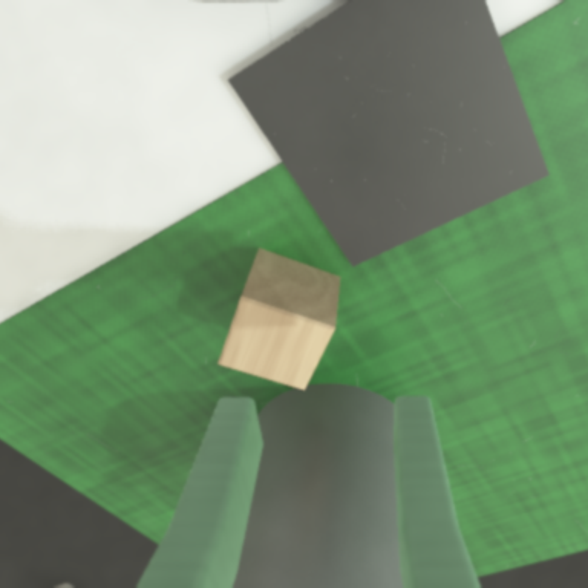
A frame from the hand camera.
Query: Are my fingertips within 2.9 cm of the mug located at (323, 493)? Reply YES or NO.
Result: NO
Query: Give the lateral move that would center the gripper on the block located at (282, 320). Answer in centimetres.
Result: Roughly 1.7 cm left.
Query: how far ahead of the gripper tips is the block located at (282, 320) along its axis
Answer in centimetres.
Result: It's 4.6 cm.
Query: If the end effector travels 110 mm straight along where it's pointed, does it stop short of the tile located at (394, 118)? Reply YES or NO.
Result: NO
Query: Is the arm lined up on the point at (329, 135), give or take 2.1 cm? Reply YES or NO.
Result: NO
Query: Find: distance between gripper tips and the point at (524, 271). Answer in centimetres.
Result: My estimate: 10.0 cm.
